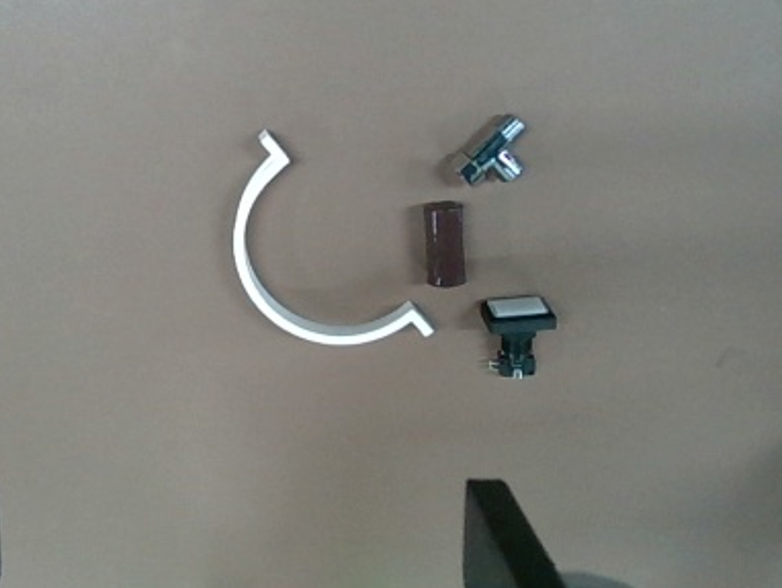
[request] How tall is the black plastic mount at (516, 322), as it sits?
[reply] 3.3 cm
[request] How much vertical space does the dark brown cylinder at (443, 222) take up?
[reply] 2.4 cm
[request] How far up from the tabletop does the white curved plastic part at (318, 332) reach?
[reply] 2.3 cm
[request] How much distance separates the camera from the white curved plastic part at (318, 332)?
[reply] 61.6 cm
